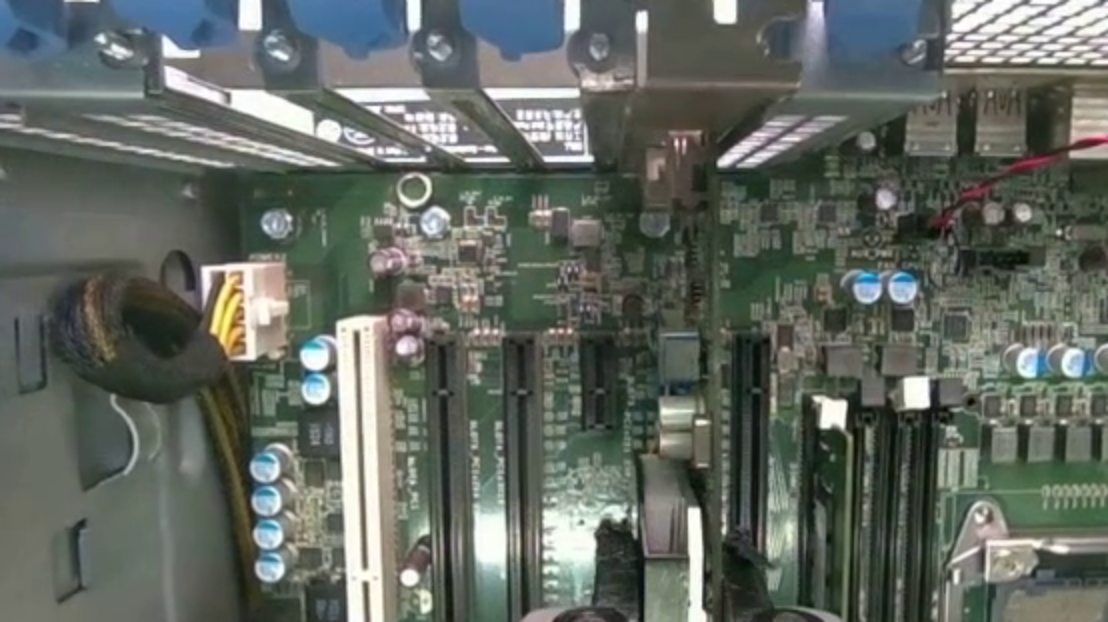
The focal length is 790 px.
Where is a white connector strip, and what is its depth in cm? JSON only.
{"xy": [363, 335], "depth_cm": 19.8}
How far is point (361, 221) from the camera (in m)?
0.209
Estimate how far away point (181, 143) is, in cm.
14.5
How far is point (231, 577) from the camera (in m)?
0.212
